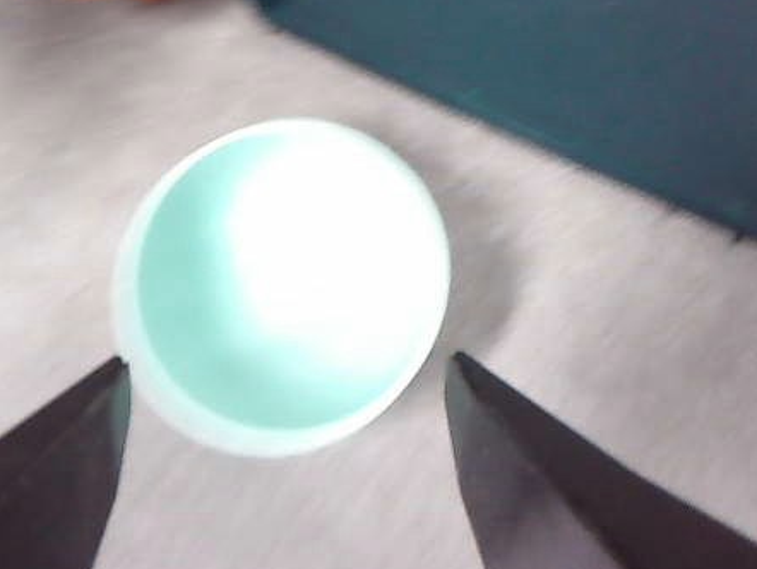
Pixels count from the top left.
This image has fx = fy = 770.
- Looking at the image, how far left or right of the fingertips is the bowl at [280, 283]? Report lengths in millimetres. No need to be exact.
= left 2
- How far forward along the gripper's axis does the bowl at [280, 283] sit relative to the gripper's fingertips? Report lengths in millimetres. No need to be exact.
= 183
